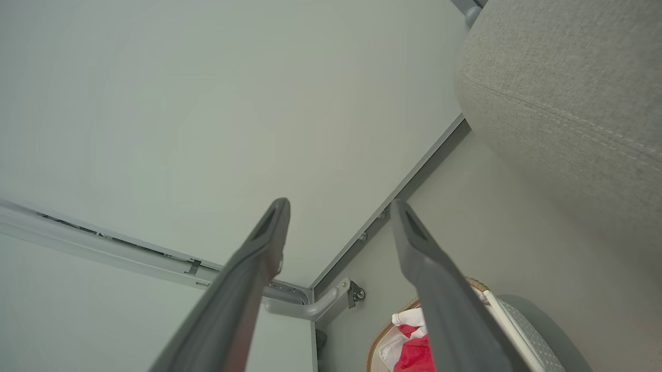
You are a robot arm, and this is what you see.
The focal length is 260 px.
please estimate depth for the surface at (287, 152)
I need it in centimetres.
66.7
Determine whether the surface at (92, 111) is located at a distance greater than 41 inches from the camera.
No.
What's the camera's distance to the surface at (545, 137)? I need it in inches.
8.4
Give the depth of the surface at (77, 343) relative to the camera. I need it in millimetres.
485
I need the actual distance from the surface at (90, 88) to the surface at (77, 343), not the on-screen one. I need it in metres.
0.533
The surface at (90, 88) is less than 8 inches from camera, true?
No.
